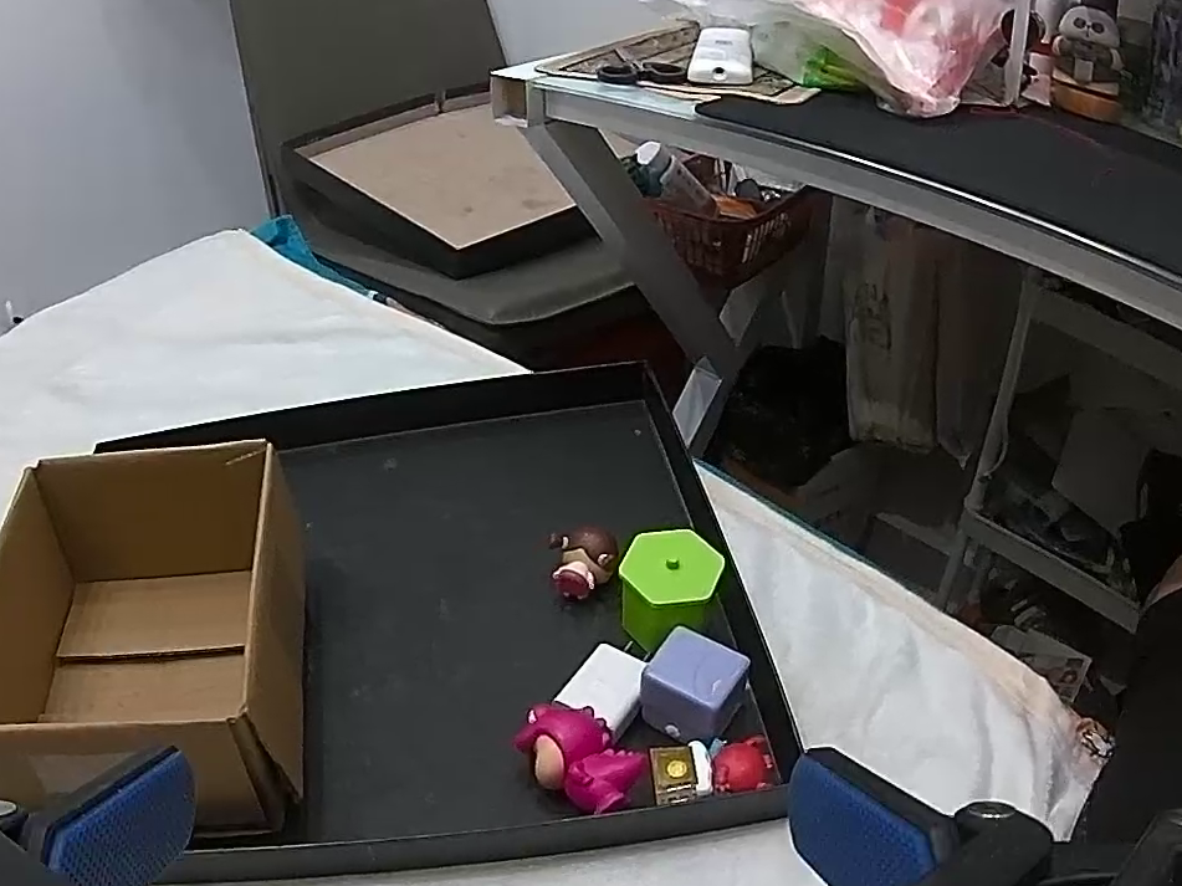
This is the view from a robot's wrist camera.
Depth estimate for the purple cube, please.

Approximately 16.8 inches

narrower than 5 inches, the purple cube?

Yes

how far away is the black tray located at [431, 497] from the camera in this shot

Approximately 23.6 inches

